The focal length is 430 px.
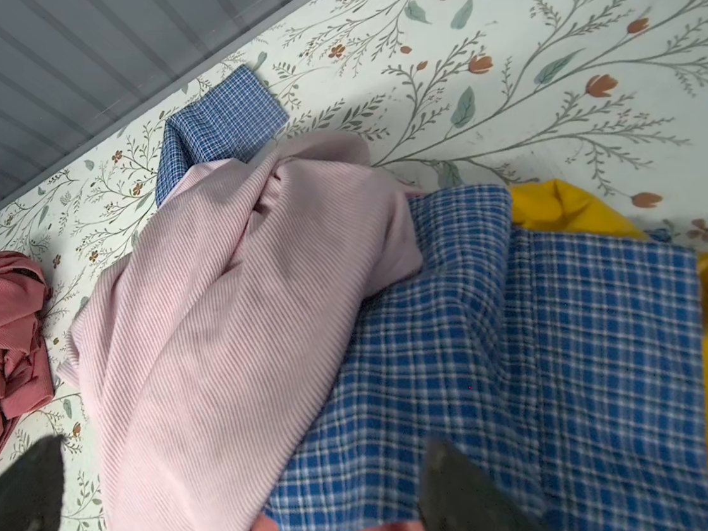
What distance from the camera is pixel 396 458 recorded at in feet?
0.434

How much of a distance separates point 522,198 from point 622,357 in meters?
0.076

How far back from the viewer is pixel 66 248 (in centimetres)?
46.4

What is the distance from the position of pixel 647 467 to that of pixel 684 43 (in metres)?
0.234

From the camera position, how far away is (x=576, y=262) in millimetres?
199

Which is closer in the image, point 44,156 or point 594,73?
point 594,73

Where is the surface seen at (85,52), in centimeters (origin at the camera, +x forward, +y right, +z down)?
(43.3, -32.1, -24.2)

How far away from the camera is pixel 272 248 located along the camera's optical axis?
0.174 m

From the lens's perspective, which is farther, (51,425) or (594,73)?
(51,425)

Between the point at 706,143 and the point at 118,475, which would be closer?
the point at 118,475

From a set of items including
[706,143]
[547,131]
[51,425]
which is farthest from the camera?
[51,425]

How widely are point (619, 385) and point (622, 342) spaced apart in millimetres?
15

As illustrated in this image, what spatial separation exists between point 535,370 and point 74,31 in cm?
52.6

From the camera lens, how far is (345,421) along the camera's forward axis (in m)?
0.144

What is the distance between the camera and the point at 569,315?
7.58 inches

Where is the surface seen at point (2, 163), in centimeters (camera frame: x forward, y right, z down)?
(54.3, -54.3, -14.6)

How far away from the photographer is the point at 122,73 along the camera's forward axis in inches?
18.69

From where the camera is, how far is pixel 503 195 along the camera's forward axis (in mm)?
201

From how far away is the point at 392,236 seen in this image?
173 millimetres

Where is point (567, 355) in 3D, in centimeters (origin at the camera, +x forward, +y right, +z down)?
(18.8, 7.5, 3.0)

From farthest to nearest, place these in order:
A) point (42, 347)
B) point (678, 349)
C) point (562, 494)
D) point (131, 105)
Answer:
point (131, 105) → point (42, 347) → point (678, 349) → point (562, 494)

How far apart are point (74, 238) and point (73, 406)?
191mm

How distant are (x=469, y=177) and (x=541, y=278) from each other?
131mm
